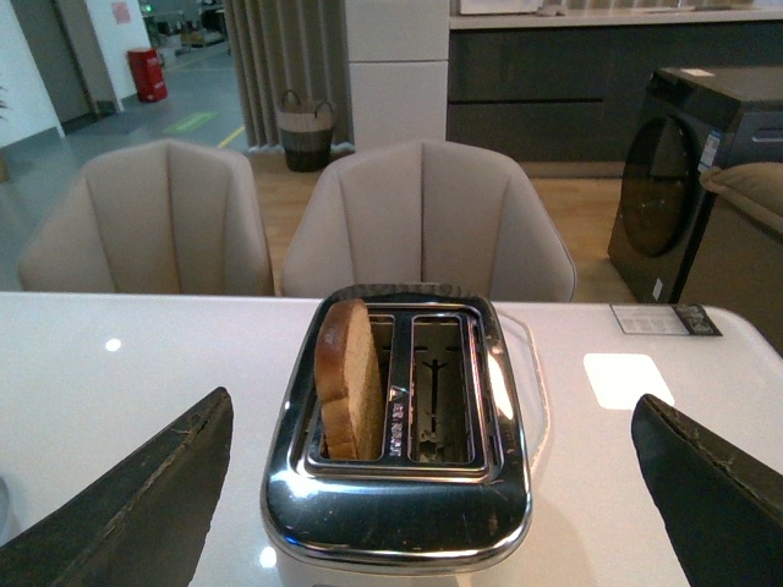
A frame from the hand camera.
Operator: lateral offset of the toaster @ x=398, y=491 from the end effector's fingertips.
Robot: Left by 0.2 inches.
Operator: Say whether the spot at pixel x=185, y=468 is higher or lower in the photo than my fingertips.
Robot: Lower.
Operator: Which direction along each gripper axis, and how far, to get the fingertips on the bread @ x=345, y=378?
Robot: Left by 1.4 inches, down by 4.6 inches, forward by 6.0 inches.
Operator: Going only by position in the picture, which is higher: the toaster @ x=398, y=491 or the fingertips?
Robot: The fingertips.
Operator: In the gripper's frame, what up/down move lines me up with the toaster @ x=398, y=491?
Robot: Down by 6.0 inches.
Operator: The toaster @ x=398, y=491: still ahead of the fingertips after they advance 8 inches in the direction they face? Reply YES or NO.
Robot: NO.
